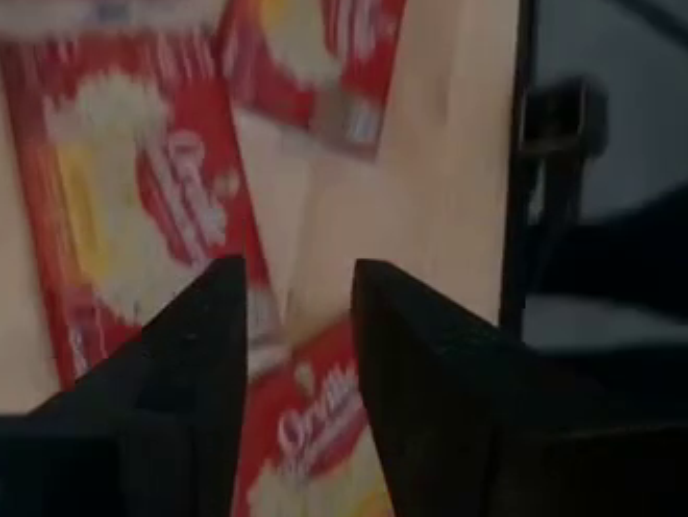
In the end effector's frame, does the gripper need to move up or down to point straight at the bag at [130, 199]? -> It's down in the gripper's frame.
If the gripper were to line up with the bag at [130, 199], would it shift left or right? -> Left, as far as I can tell.
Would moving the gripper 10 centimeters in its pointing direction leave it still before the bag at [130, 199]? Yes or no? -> Yes
